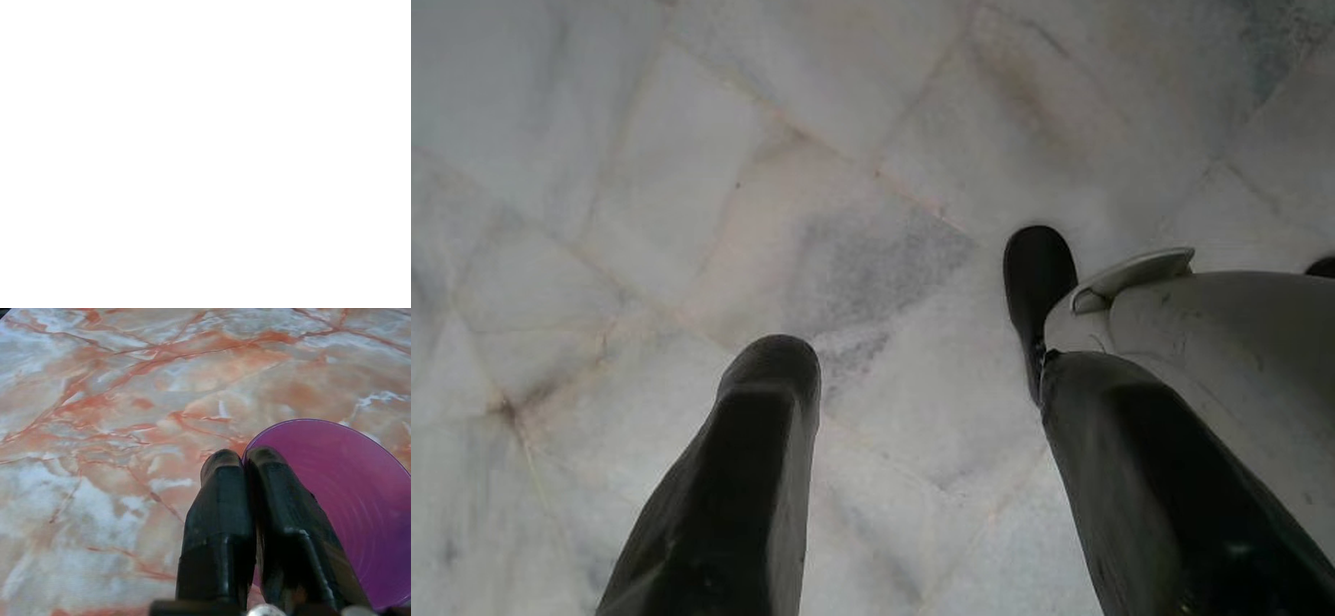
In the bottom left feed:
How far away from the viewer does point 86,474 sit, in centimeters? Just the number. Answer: 22.8
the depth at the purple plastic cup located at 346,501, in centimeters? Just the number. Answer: 13.3
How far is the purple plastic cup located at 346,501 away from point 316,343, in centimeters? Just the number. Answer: 35.3
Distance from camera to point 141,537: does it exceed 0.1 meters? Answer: yes
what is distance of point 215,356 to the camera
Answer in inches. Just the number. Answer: 14.5
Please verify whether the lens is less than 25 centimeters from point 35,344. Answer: no
